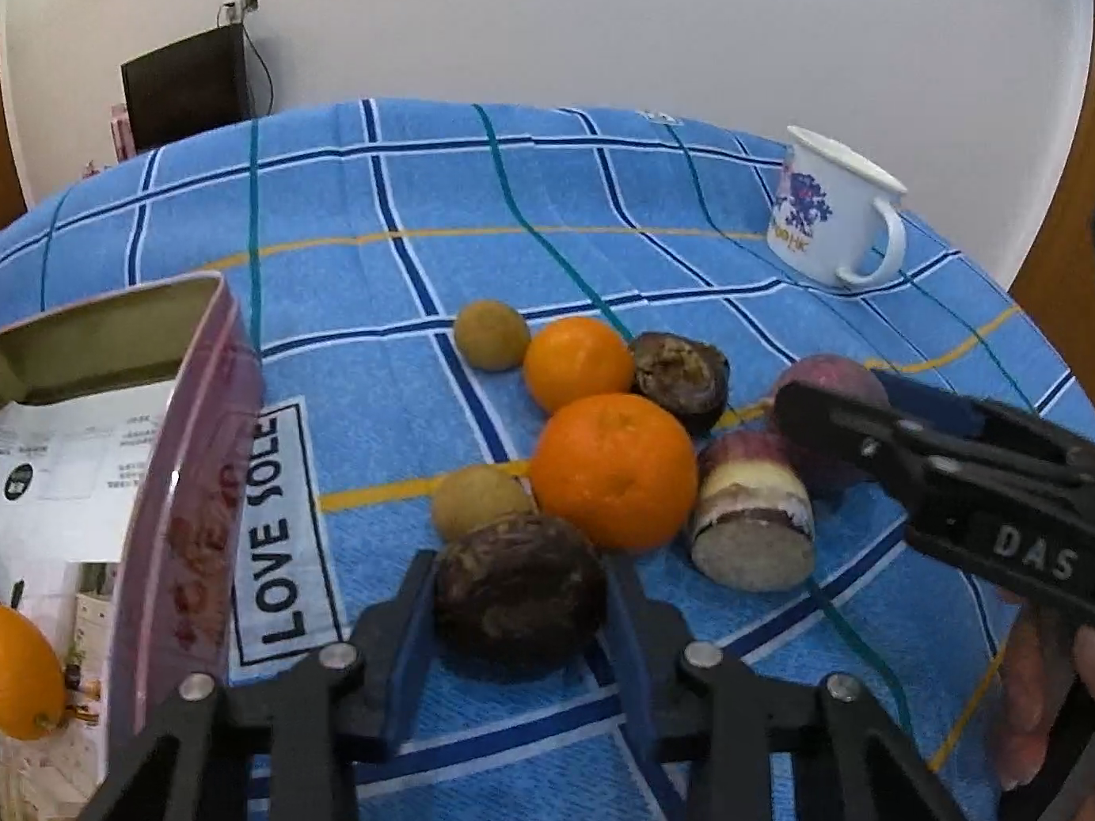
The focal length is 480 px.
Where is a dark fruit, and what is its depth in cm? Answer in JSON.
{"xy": [518, 606], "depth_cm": 9.8}
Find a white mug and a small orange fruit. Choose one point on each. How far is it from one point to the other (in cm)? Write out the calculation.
White mug: at (834, 198), depth ≈ 23.8 cm
Small orange fruit: at (614, 462), depth ≈ 11.7 cm
Difference across the image ≈ 24.5 cm
Depth difference = 23.8 - 11.7 = 12.1 cm
Straight-line distance = sqrt(difference across the image^2 + depth difference^2) = sqrt(24.5^2 + 12.1^2) = 27.3 cm
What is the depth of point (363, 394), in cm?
16.7
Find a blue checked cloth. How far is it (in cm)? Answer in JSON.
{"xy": [518, 809], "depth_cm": 8.8}
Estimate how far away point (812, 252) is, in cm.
27.4
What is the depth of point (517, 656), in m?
0.10
